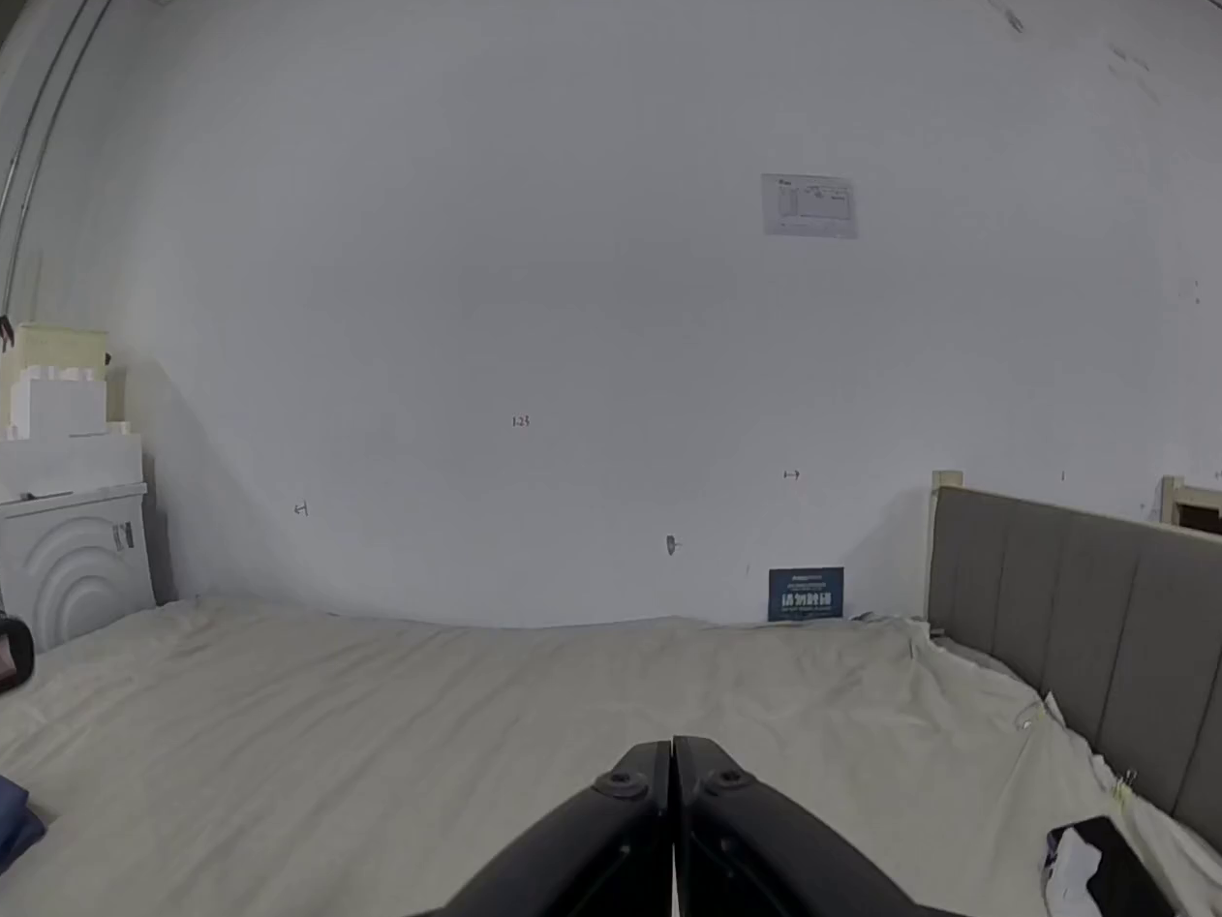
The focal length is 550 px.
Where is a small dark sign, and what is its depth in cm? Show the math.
Pixel: (795, 591)
Opposite edges: (770, 595), (843, 593)
Apparent size = sqrt((843 - 770)^2 + (595 - 593)^2) = 73 px
Actual size ≈ 17.3 cm
Depth = focal length * actual size / apparent size = 550 * 17.3 / 73 = 130.3 cm
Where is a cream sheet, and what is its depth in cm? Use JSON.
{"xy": [233, 771], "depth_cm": 49.5}
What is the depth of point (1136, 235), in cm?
111.7
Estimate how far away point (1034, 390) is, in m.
1.181
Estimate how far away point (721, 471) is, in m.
1.214
